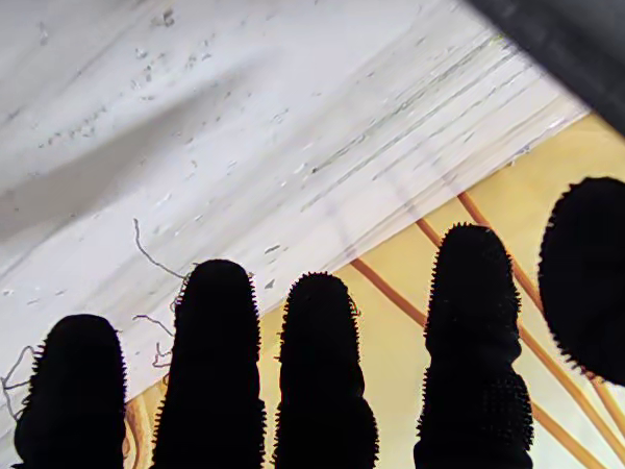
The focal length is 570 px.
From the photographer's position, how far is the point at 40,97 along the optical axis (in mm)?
128

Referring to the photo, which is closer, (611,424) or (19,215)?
(19,215)

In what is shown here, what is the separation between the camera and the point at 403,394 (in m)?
0.526

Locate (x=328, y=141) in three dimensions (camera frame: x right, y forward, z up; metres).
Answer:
(0.007, 0.257, 0.041)

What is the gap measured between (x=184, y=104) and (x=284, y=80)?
0.038 meters

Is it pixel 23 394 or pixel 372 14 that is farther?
pixel 23 394

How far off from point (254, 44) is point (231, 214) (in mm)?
110

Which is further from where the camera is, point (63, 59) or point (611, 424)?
point (611, 424)

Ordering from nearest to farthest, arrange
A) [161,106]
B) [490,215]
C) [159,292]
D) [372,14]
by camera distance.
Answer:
[161,106]
[372,14]
[159,292]
[490,215]

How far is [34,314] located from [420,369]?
0.396 meters

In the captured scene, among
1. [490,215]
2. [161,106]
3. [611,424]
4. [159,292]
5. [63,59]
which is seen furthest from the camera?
[490,215]

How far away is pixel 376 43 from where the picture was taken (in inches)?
8.12

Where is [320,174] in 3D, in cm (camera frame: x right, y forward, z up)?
(0.4, 28.9, 2.9)

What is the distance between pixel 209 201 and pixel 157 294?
8.3cm

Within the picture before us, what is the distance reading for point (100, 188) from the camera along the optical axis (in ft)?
0.569

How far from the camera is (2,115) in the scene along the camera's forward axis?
0.411ft

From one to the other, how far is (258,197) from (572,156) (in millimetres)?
555

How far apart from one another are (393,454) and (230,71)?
0.425m

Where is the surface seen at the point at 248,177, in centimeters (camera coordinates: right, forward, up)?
(-2.6, 23.6, 2.3)

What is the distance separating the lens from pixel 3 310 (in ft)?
0.661

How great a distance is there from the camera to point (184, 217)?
0.750 feet

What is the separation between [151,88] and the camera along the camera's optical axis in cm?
14.9

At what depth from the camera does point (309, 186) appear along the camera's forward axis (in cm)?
29.6
